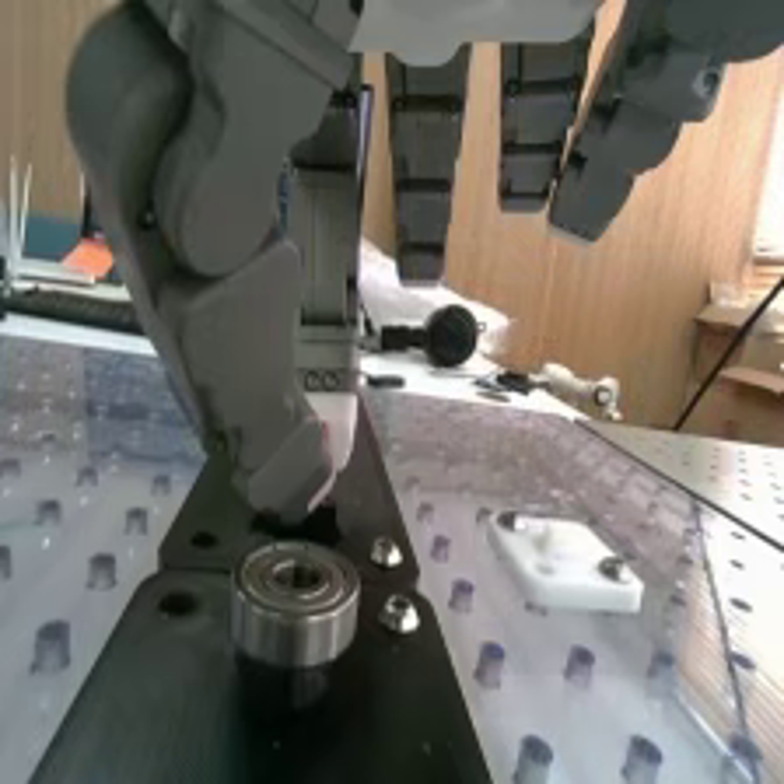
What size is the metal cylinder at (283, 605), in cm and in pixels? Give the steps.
Real size ≈ 2.1 cm
Endpoints: (232, 605), (355, 605)
Size in the image = 355 − 232 = 123 px
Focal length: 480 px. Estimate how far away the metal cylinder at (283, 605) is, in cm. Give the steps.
Distance from the camera = focal length × real size ÷ size in the image = 480 × 2.1 ÷ 123 = 8.2 cm
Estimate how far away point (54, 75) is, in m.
2.364
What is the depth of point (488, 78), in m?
2.441
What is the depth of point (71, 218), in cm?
244.7
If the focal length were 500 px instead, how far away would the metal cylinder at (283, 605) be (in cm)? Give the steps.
Distance from the camera = focal length × real size ÷ size in the image = 500 × 2.1 ÷ 123 = 8.5 cm
